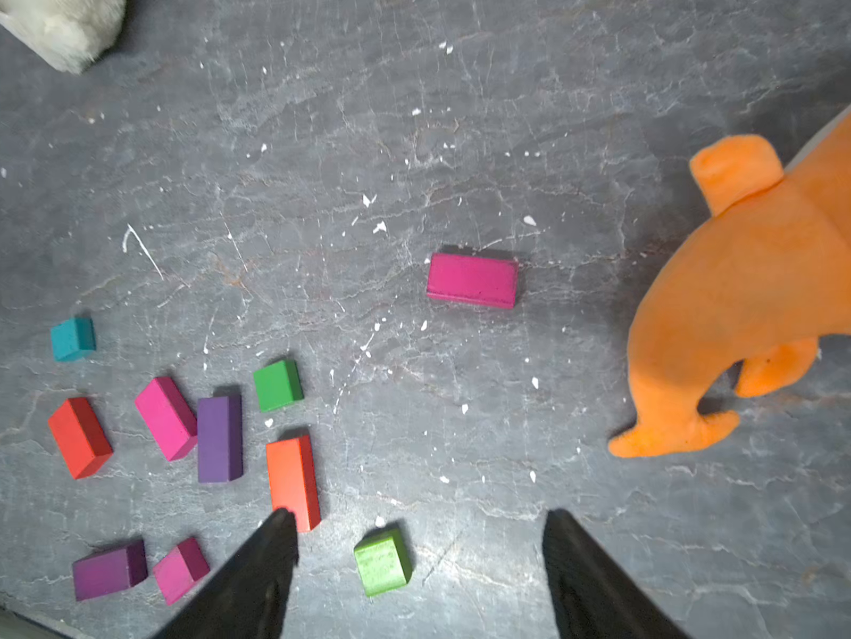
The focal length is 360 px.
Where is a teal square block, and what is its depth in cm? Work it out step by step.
Pixel: (73, 336)
Edges: (51, 342), (94, 336)
Size in pixels = sqrt((94 - 51)**2 + (342 - 336)**2) = 43 px
Real size ~ 3.8 cm
Distance = focal length * real size / size in pixels = 360 * 3.8 / 43 = 31.8 cm
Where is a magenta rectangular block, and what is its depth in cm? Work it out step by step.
Pixel: (473, 280)
Edges: (429, 274), (516, 285)
Size in pixels = sqrt((516 - 429)**2 + (285 - 274)**2) = 88 px
Real size ~ 6.0 cm
Distance = focal length * real size / size in pixels = 360 * 6.0 / 88 = 24.5 cm
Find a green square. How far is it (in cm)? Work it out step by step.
Pixel: (278, 387)
Edges: (256, 390), (299, 380)
Size in pixels = sqrt((299 - 256)**2 + (390 - 380)**2) = 44 px
Real size ~ 3.3 cm
Distance = focal length * real size / size in pixels = 360 * 3.3 / 44 = 27.0 cm
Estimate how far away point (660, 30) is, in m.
0.250
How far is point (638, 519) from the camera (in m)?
0.219
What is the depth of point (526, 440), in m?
0.239
